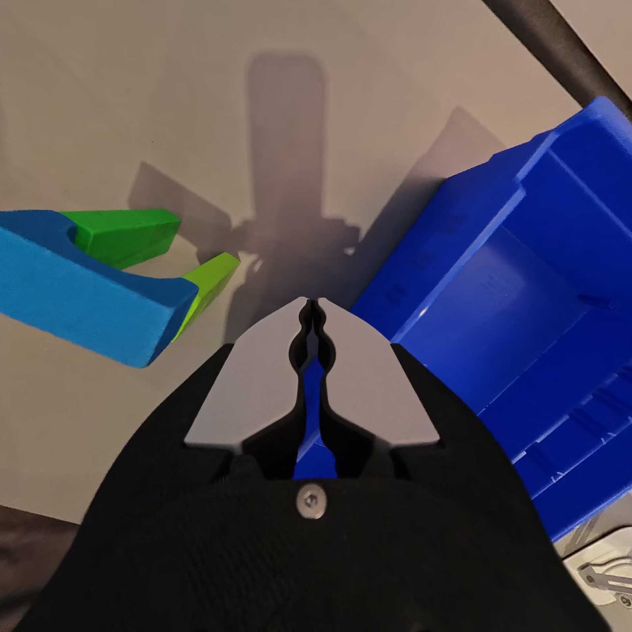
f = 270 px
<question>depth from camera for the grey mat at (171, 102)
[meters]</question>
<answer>0.166m</answer>
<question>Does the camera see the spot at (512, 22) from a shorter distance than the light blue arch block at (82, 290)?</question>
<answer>no</answer>
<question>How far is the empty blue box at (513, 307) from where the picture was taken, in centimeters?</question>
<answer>23.4cm</answer>
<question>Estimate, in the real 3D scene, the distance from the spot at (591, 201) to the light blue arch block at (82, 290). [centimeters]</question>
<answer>22.6cm</answer>
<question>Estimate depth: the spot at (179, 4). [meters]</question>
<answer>0.149m</answer>
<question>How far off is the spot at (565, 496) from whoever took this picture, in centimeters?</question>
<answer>20.0cm</answer>
